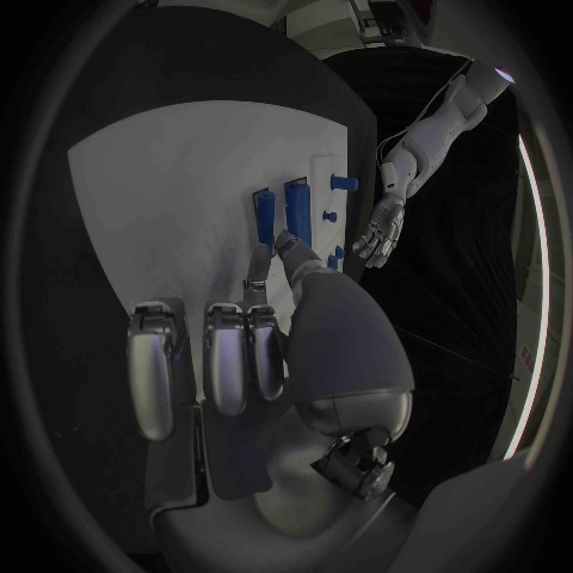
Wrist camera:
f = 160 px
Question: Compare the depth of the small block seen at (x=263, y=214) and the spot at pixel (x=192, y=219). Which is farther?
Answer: The more distant is the small block seen at (x=263, y=214).

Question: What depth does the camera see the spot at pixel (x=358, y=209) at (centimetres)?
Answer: The depth is 42.2 cm.

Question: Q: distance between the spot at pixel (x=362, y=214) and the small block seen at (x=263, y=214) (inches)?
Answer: About 17.9 in apart.

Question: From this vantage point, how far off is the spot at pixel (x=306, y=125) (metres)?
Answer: 0.169 m, roughly.

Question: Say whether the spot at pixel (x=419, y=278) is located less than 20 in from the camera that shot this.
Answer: No.

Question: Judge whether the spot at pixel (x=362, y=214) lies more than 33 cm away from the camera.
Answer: Yes.

